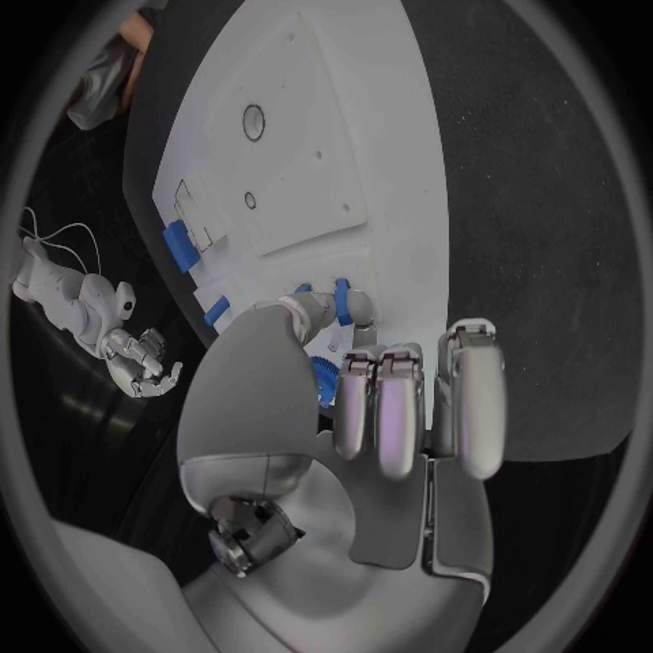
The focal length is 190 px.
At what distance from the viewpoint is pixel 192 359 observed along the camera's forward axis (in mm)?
955

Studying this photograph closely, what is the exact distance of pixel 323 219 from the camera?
0.115 metres

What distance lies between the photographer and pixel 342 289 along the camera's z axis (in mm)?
135

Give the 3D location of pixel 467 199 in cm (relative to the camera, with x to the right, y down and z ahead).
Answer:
(7.9, -6.0, 7.9)

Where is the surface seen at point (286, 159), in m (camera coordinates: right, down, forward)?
(-0.028, -0.087, 0.099)

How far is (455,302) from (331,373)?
0.484 ft

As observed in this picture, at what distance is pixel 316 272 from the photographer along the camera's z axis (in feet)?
0.476

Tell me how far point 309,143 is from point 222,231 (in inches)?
5.25

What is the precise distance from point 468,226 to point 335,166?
8.4 centimetres

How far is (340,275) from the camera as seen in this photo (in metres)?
0.136

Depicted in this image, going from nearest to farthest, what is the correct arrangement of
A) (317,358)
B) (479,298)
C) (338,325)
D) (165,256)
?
(479,298), (338,325), (317,358), (165,256)

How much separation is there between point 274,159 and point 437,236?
111 millimetres

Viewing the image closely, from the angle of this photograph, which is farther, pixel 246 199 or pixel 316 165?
pixel 246 199

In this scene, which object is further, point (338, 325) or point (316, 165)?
point (338, 325)

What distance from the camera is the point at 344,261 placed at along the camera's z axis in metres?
0.127

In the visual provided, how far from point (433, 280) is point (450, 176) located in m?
0.055

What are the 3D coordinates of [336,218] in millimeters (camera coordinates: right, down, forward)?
(5, -56, 111)

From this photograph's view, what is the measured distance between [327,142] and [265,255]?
0.355ft

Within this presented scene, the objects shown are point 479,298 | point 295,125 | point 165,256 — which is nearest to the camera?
point 295,125

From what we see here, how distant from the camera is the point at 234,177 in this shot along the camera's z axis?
0.122 m

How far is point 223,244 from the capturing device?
0.626 ft

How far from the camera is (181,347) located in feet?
2.965

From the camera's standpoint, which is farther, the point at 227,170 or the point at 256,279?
the point at 256,279
